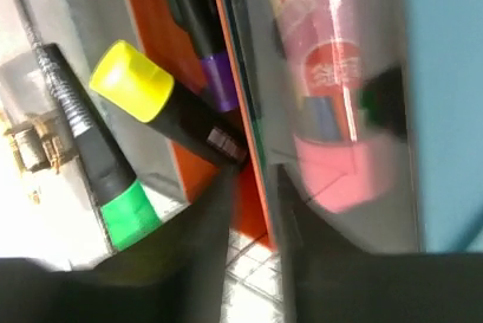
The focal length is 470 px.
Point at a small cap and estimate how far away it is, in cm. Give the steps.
Pixel: (124, 77)
Opposite edges: (100, 60), (164, 102)
Size in the image = sqrt((164 - 100)^2 + (102 - 60)^2) = 77 px
Physical size: about 3.3 cm
Depth = focal length * physical size / size in the image = 470 * 3.3 / 77 = 20.1 cm
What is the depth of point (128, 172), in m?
0.207
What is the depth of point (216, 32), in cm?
24.0
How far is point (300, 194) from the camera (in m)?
0.114
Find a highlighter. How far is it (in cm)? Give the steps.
Pixel: (145, 91)
Opposite edges: (159, 131), (187, 89)
Size in the image = sqrt((187 - 159)^2 + (131 - 89)^2) = 50 px
Physical size: about 2.4 cm
Depth = focal length * physical size / size in the image = 470 * 2.4 / 50 = 22.6 cm
